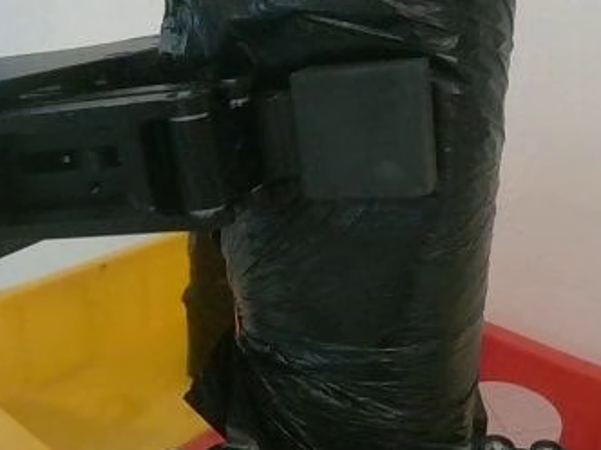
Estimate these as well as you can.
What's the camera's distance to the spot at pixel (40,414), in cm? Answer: About 42.5 centimetres.
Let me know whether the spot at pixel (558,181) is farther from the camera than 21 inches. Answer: Nope.
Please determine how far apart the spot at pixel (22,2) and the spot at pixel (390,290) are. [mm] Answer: It's about 704 millimetres.
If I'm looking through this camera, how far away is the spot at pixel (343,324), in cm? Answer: About 11.3 centimetres.
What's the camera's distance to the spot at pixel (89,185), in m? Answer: About 0.103 metres from the camera.
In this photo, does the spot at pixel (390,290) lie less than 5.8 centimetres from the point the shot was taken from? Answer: Nope.
